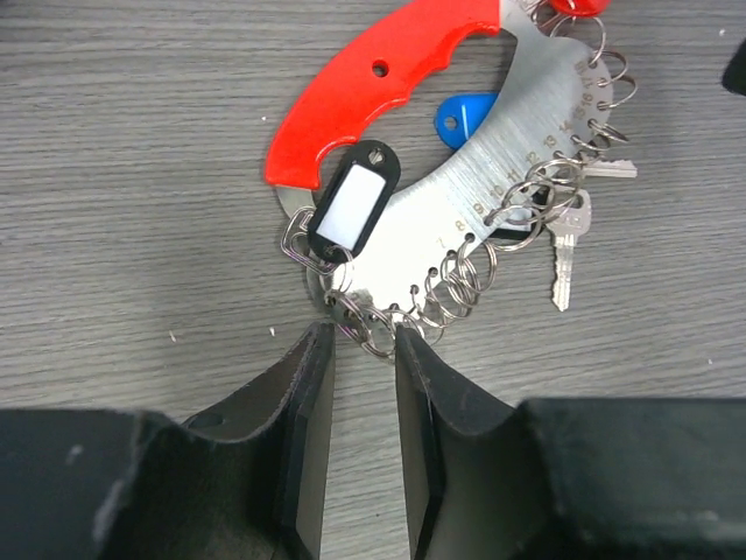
How far the fingers are from the blue tag @ <464, 114>? In cm, please. Just the number. Answer: 9.9
Does the direction the gripper faces take it within 3.5 cm of the silver plate @ <514, 152>? Answer: nope
Which way is the red handle @ <385, 82> from the fingertips, left or right, and how far? In cm, please. Answer: right by 0.8
Tell me the sideways distance I'd have to cover to line up with the black tag @ <353, 211>. In cm, please. Answer: left by 0.4
